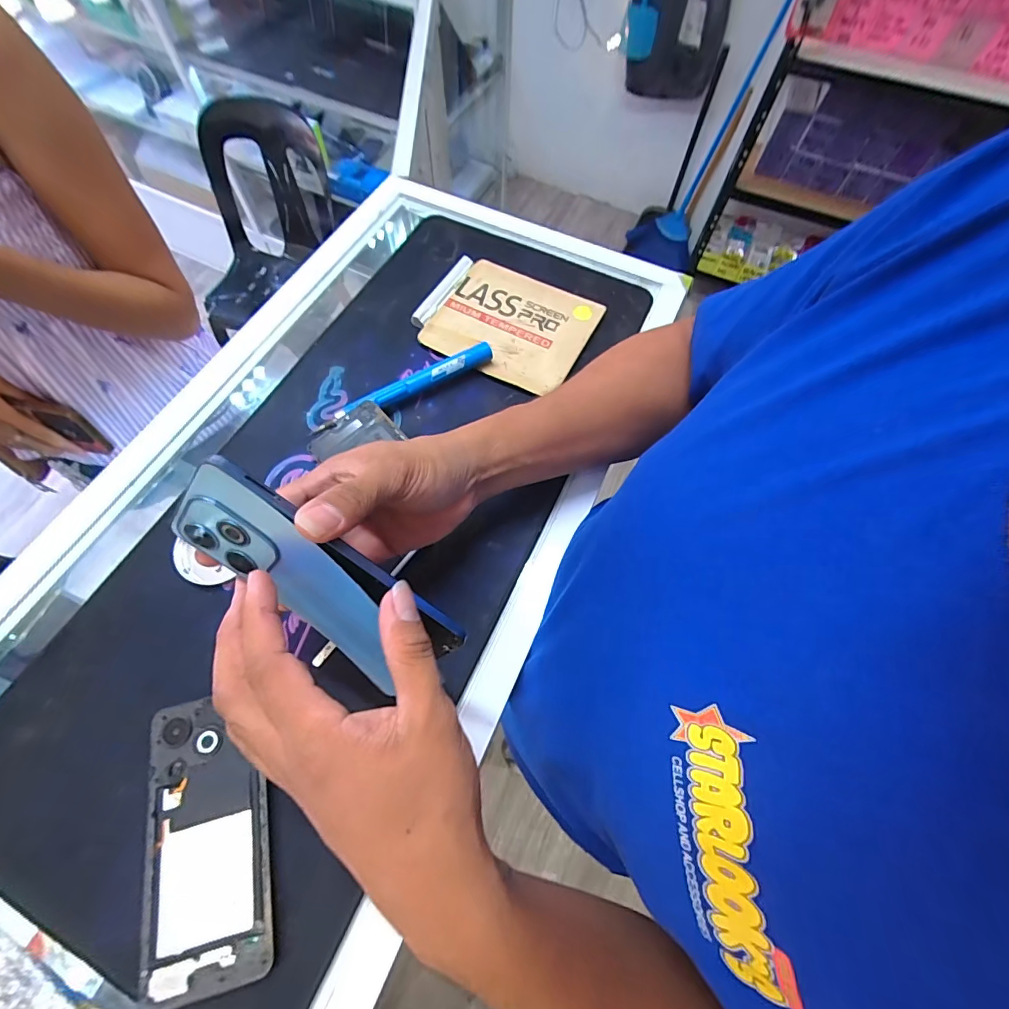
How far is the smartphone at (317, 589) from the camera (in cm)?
24.5
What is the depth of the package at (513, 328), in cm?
47.1
